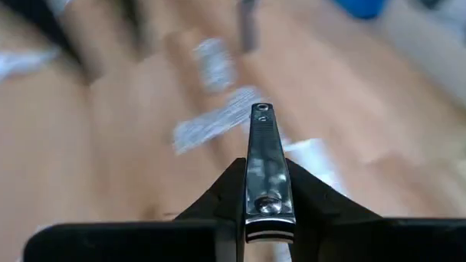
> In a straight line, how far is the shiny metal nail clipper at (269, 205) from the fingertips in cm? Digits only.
3.8
